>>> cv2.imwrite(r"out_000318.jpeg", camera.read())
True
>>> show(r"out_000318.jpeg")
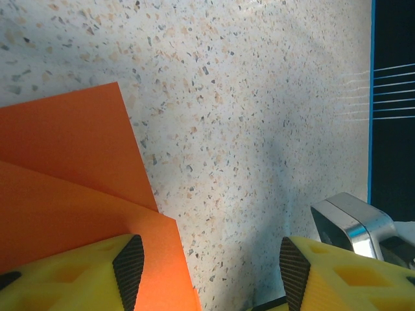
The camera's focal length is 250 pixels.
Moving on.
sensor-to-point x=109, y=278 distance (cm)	6.9
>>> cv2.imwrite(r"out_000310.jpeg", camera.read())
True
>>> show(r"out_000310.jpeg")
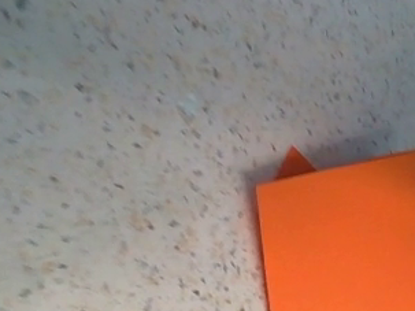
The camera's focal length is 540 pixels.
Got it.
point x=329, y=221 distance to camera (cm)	22.0
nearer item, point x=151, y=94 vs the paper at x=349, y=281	point x=151, y=94
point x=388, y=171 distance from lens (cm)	23.2
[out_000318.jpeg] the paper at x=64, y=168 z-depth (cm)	7.7
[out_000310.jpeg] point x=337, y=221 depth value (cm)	22.2
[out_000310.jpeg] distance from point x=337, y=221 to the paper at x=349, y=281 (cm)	2.8
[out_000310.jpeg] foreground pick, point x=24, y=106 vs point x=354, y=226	point x=24, y=106
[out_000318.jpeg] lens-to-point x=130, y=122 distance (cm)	9.8
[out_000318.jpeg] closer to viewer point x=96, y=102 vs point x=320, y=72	point x=96, y=102
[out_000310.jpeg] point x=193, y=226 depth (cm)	19.3
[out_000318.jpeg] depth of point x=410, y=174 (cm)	53.3
